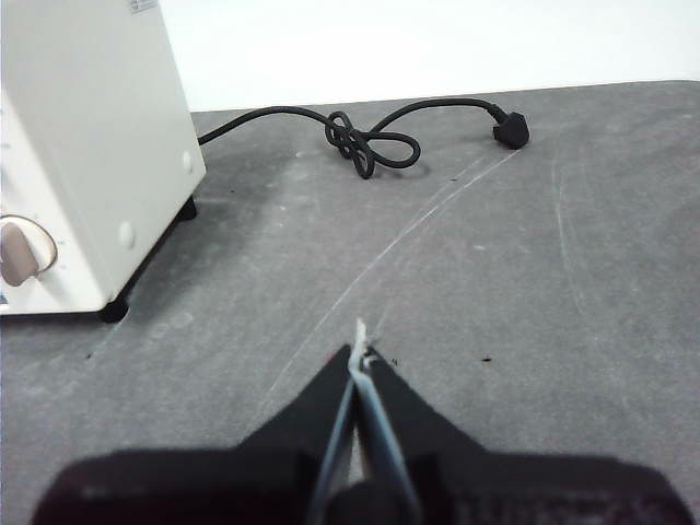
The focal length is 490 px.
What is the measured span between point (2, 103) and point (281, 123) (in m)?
0.456

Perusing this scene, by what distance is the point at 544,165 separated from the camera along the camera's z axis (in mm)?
490

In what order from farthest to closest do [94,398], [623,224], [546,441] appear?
[623,224] > [94,398] > [546,441]

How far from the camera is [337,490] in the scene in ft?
0.312

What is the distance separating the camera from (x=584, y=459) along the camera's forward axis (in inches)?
2.26

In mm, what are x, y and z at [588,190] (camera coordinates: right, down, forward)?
(203, -62, 438)

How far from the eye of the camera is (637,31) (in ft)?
2.077

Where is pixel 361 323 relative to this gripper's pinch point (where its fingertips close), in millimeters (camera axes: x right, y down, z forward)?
(2, 13, 169)

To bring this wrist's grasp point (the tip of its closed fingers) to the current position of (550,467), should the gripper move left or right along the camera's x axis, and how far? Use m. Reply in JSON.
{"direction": "right", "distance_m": 0.022}

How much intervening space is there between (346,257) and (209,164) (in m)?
0.267

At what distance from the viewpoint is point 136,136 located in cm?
34.3

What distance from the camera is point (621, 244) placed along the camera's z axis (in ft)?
1.200

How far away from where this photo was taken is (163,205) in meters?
0.382

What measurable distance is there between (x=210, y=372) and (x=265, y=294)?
0.250 feet

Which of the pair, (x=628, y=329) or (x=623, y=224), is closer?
(x=628, y=329)

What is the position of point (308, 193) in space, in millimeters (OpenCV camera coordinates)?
(-49, -67, 488)

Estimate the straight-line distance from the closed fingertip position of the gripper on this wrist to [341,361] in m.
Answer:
0.021

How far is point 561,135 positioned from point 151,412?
49.1 centimetres

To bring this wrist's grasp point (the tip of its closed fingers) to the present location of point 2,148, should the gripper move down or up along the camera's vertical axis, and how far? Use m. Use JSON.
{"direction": "up", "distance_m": 0.082}

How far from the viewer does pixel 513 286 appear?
13.27 inches

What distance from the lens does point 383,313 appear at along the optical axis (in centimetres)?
32.5

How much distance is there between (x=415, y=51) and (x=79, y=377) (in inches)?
22.43

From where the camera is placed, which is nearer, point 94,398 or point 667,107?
point 94,398

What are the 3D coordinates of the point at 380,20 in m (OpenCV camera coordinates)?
(0.028, -0.318, 0.653)

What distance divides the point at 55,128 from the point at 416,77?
20.69 inches

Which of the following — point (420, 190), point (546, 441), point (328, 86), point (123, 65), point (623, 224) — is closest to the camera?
point (546, 441)

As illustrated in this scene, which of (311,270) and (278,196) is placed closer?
(311,270)
